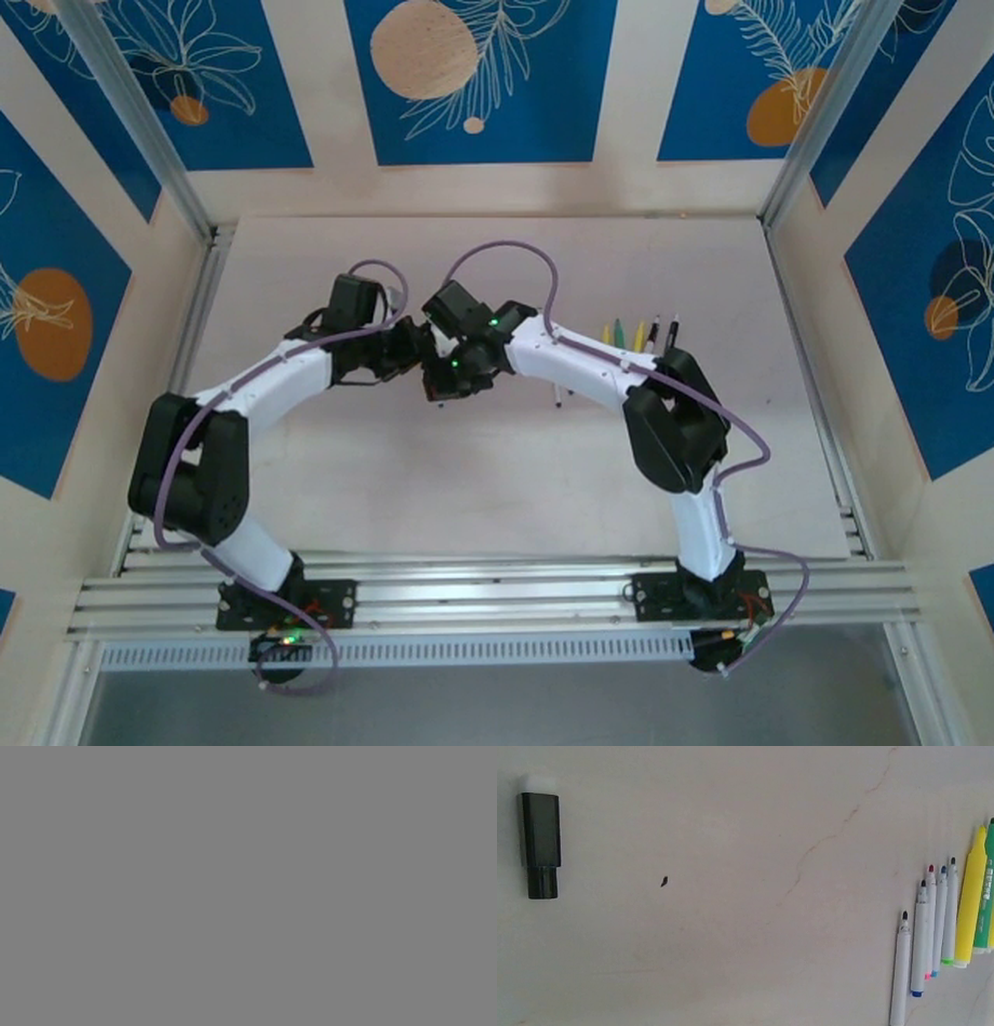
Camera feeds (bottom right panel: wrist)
What is the distance between the camera and the black cap at [538, 841] (cm)? Roughly is fine. Just the number.
14
How much does the black cap at [538, 841] measure along its longest side (cm)? Roughly is fine. Just the number.
3
